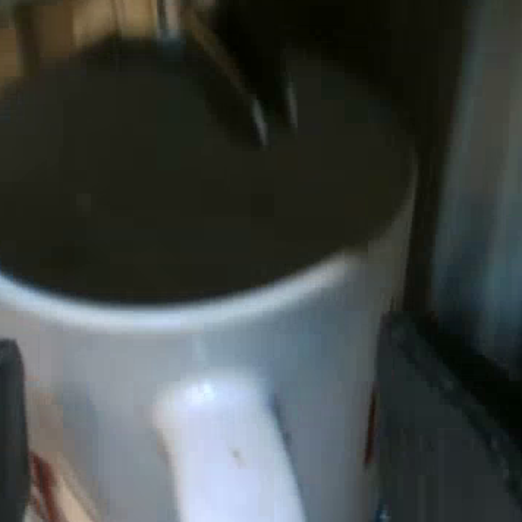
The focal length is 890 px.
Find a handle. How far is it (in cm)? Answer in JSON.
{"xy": [233, 477], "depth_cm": 11.4}
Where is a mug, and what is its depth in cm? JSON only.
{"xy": [191, 283], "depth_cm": 12.6}
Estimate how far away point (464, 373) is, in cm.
10.0
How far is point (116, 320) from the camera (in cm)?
12.3
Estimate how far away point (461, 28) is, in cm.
16.0
